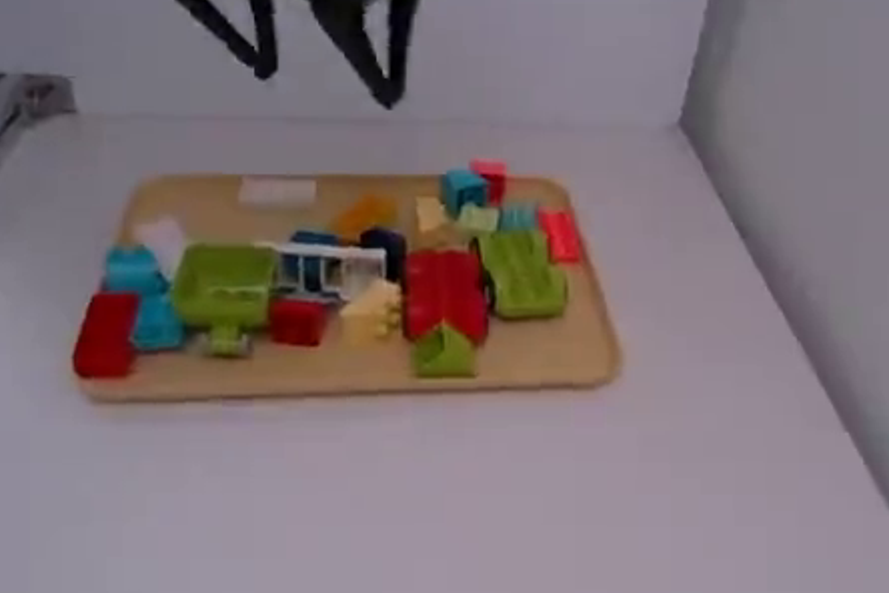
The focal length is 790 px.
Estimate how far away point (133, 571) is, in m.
0.430
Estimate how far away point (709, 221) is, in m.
0.741
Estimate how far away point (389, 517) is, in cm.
47.1
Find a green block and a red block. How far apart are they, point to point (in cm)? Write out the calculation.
Green block: pixel (441, 355), depth: about 54.0 cm
Red block: pixel (103, 347), depth: about 51.9 cm
Gap across the image: about 22.3 cm
Depth gap = 54.0 - 51.9 = 2.1 cm
Distance = sqrt(gap across the image^2 + depth gap^2) = sqrt(22.3^2 + 2.1^2) = 22.4 cm
